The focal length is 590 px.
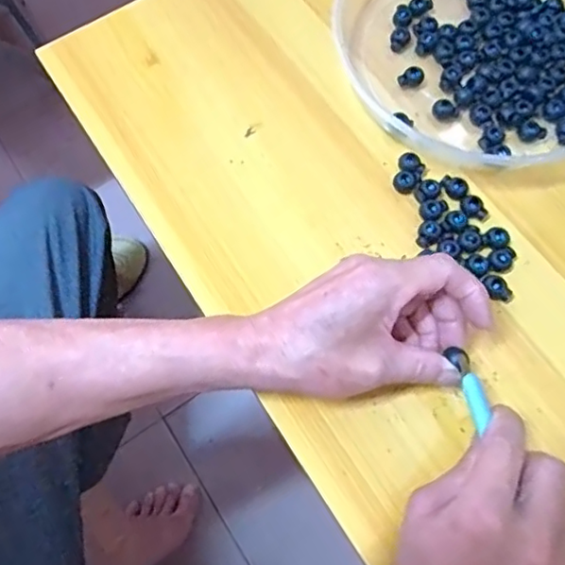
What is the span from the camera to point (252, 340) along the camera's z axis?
0.345 meters

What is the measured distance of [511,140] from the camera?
17.97 inches

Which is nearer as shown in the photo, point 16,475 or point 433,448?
point 433,448

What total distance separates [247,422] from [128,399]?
0.530m

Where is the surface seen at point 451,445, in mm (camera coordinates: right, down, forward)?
(101, 97, 389)

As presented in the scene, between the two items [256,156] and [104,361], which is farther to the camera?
[256,156]

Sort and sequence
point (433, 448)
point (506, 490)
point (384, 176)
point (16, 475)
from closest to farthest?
1. point (506, 490)
2. point (433, 448)
3. point (384, 176)
4. point (16, 475)

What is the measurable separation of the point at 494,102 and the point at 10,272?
0.459m

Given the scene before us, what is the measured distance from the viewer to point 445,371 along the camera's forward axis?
36.8cm

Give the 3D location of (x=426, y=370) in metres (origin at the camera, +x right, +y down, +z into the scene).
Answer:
(0.083, 0.050, 0.364)

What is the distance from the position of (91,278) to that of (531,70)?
441mm

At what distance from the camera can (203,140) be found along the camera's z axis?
0.444 meters

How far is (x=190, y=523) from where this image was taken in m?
0.803

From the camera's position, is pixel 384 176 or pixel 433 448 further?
pixel 384 176

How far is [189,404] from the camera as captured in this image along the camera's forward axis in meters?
0.869

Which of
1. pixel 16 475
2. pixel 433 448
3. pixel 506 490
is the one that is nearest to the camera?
pixel 506 490

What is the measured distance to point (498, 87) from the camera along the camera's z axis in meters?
0.459

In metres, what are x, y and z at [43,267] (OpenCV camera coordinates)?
(-0.237, -0.015, 0.571)

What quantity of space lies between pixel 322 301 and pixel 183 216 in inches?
5.75

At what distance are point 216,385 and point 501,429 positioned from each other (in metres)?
0.157

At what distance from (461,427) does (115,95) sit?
346mm

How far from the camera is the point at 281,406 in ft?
1.262

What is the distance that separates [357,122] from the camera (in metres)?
0.446
